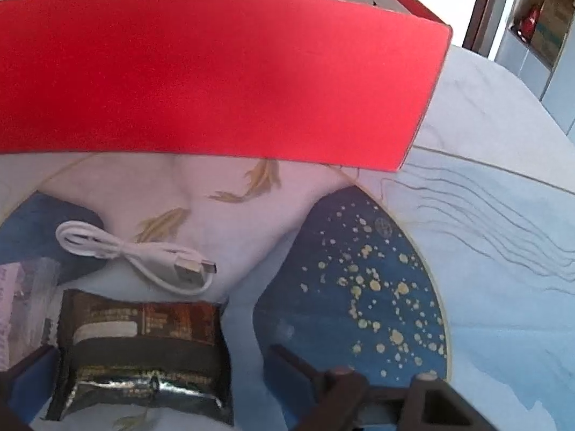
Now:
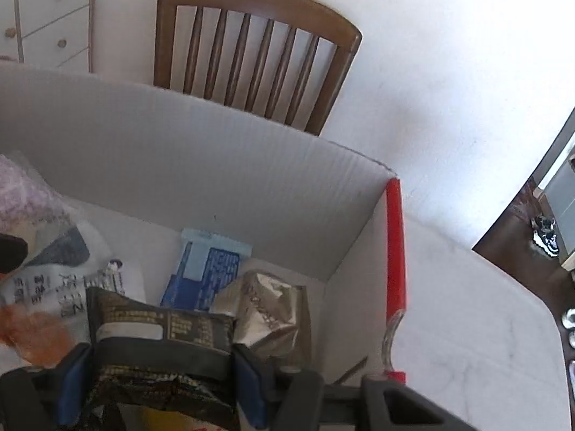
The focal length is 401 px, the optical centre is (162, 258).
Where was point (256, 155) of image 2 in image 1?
out of view
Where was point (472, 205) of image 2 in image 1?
hidden
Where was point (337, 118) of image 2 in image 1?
hidden
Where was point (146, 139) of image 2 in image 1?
out of view
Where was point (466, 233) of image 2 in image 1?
hidden
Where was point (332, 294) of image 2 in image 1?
hidden
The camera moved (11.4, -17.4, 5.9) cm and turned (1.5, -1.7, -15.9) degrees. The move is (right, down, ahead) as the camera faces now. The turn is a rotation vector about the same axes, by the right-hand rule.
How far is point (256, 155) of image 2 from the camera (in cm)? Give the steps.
In image 1: out of view, so can't triangulate
Estimated depth ≈ 22.1 cm
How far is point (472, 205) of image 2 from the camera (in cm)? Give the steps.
In image 1: hidden, so can't triangulate
Estimated depth ≈ 88.0 cm
